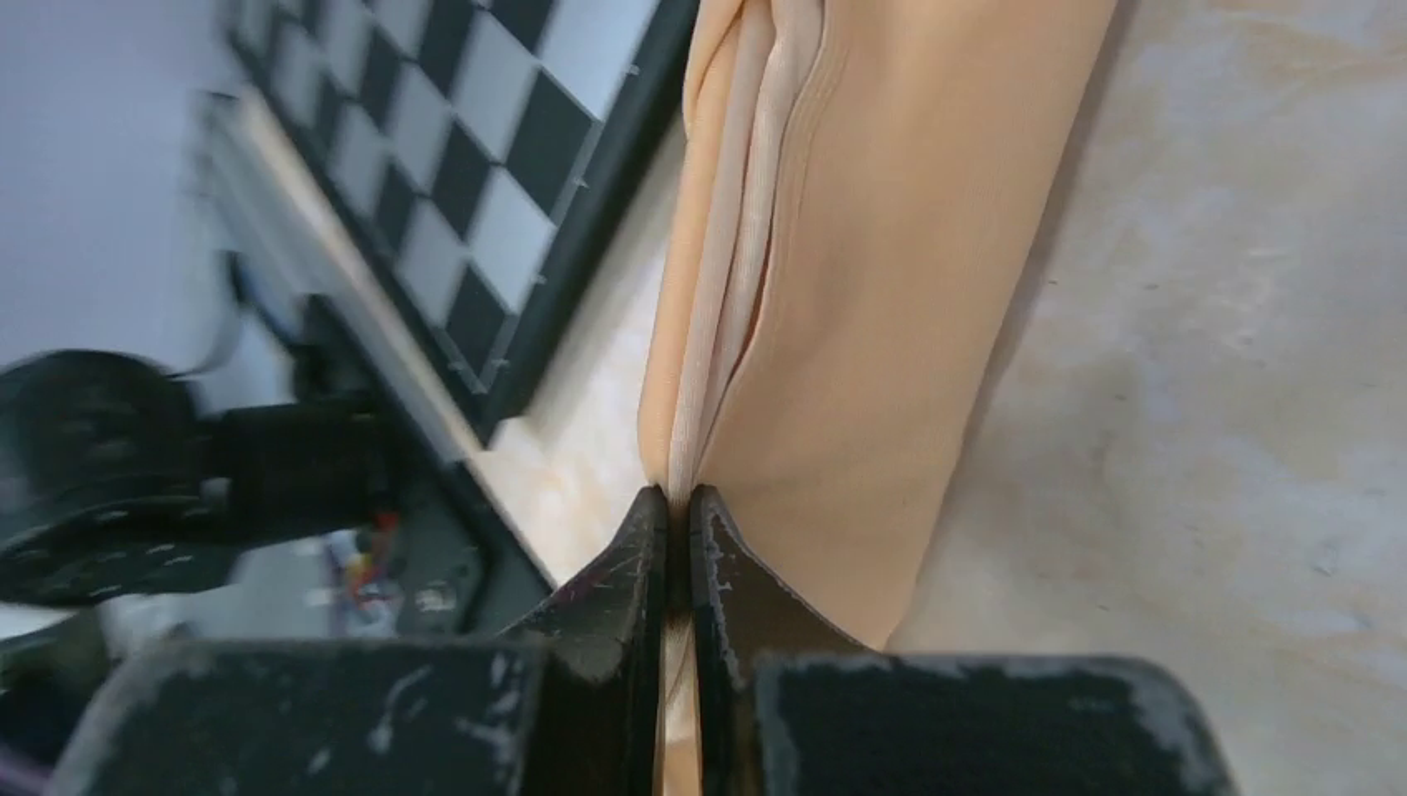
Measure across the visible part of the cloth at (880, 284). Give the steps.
True size ≈ 7.0 cm
Edges: (675, 214), (1000, 325)
Apparent size = √((1000 − 675)² + (325 − 214)²) = 343 px
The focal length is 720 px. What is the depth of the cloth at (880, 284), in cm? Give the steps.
Distance = focal length × true size ÷ apparent size = 720 × 7.0 ÷ 343 = 14.7 cm
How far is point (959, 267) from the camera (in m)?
0.141
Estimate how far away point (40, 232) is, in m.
0.463
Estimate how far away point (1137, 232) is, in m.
0.138
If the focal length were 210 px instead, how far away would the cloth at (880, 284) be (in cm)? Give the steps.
Distance = focal length × true size ÷ apparent size = 210 × 7.0 ÷ 343 = 4.3 cm
